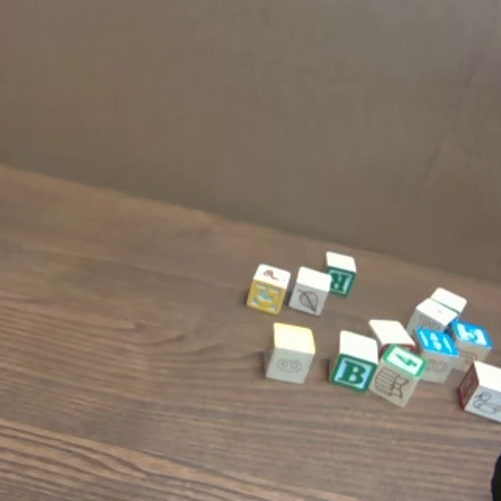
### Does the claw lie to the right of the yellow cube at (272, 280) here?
No.

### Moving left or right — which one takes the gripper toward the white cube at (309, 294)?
right

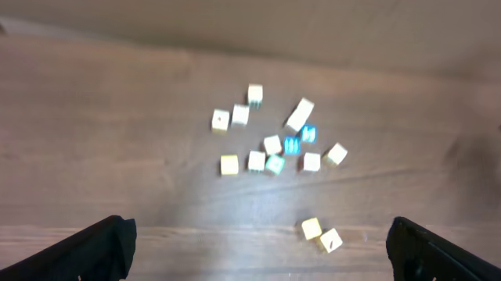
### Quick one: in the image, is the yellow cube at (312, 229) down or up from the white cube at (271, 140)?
down

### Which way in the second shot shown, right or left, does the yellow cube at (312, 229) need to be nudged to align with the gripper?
left

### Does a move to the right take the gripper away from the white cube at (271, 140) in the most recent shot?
No.

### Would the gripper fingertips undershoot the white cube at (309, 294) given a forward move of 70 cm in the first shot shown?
No.

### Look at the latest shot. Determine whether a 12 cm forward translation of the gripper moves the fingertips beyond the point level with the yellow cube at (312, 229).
No.

